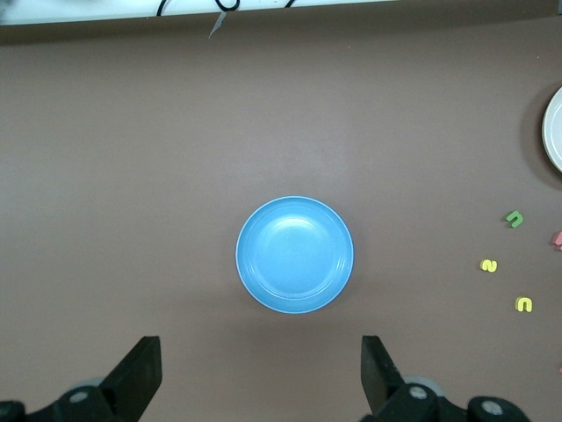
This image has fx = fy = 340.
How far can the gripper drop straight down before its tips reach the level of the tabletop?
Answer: 431mm
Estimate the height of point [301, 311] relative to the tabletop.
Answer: 20mm
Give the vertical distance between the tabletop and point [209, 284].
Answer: 0mm
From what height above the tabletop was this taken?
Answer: 595mm
